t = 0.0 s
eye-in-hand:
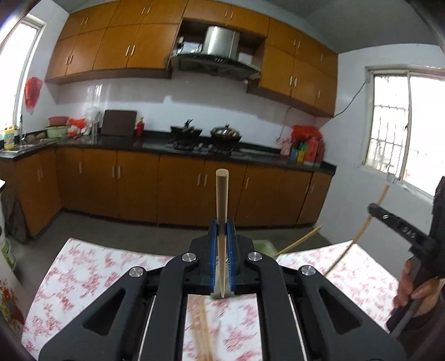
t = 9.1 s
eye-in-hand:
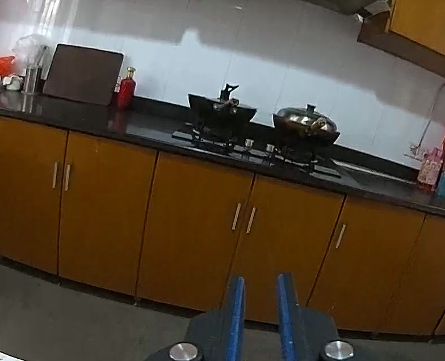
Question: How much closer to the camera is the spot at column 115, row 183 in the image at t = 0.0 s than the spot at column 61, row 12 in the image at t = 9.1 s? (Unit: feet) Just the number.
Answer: 1.3

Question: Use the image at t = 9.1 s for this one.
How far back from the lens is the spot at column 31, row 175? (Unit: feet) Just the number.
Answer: 4.4

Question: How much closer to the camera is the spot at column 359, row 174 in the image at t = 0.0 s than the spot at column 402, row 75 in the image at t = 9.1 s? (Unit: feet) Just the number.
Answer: 1.1

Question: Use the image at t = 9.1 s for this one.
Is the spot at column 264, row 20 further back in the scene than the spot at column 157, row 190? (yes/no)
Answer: Yes.

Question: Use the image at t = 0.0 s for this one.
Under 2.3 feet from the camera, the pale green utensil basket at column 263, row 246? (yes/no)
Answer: Yes.

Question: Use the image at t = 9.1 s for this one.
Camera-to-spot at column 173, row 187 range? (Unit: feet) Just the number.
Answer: 4.4

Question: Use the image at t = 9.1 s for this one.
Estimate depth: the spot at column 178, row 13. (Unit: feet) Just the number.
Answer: 5.6

